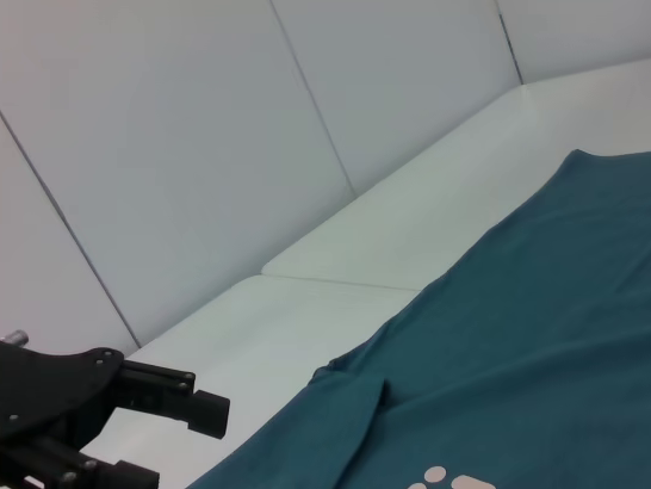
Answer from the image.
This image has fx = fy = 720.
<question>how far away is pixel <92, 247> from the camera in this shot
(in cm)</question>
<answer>89.6 cm</answer>
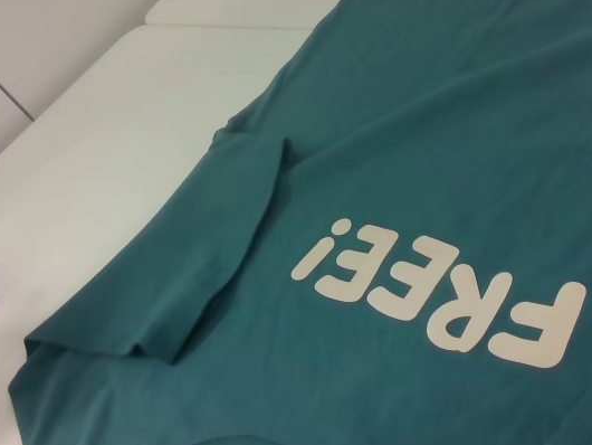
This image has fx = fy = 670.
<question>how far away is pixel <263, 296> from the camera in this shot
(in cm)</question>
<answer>42.8 cm</answer>
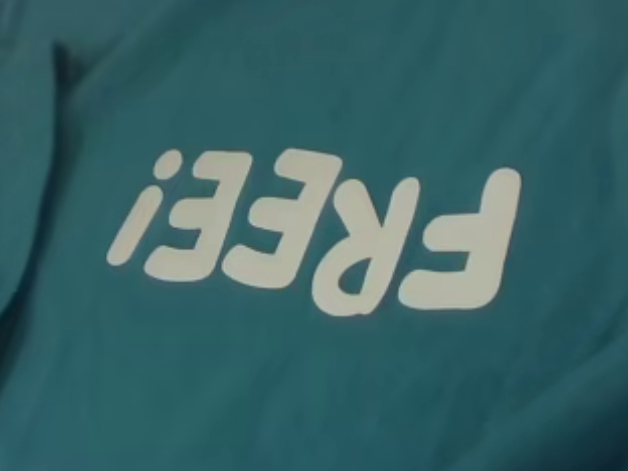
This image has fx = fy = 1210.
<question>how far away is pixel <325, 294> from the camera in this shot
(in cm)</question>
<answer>40.6 cm</answer>
